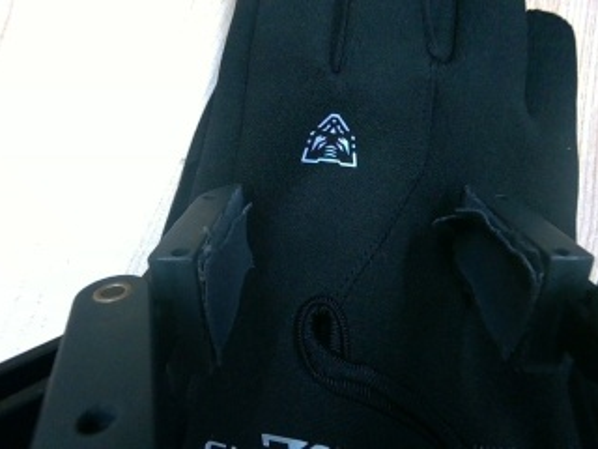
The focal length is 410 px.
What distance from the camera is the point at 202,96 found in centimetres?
12.7

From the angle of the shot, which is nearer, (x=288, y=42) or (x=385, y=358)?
(x=385, y=358)

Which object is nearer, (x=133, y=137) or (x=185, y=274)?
(x=185, y=274)

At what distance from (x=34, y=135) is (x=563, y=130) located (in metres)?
0.154

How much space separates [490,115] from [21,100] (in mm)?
135

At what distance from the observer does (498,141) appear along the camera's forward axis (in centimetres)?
10.8

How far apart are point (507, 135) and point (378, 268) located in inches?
2.12

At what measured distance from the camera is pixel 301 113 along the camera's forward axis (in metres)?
0.107

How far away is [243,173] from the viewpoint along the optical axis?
0.104 metres

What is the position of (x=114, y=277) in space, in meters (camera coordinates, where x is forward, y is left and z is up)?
(0.073, 0.032, -0.009)

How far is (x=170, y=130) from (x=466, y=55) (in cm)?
9.0

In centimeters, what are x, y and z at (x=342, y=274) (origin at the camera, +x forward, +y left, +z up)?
(9.6, -1.1, -1.2)

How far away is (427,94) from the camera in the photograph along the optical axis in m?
0.109

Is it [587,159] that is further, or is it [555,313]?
[587,159]

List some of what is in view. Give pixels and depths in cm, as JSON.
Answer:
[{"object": "black glove", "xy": [378, 188], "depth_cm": 10.2}]

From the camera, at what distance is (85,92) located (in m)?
0.124

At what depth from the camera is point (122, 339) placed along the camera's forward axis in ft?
0.194

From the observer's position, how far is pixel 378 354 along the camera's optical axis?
0.092 m
